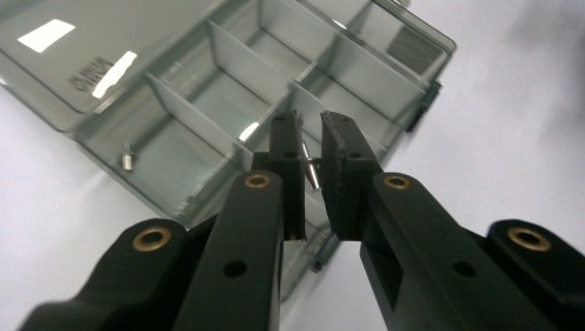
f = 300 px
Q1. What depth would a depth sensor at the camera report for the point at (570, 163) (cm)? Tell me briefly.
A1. Around 23.3 cm.

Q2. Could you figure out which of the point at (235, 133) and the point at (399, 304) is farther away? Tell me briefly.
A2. Farther: the point at (235, 133)

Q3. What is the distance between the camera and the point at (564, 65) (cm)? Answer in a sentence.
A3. I'd say 26.6 cm.

